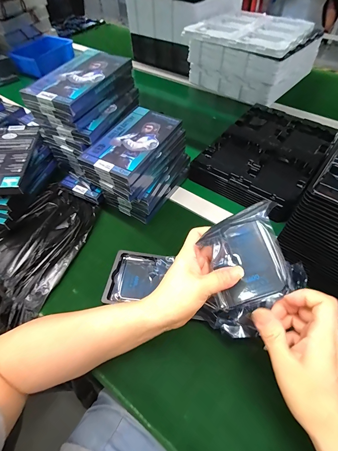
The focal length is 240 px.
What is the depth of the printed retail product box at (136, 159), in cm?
40.3
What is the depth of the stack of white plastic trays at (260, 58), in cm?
74.8
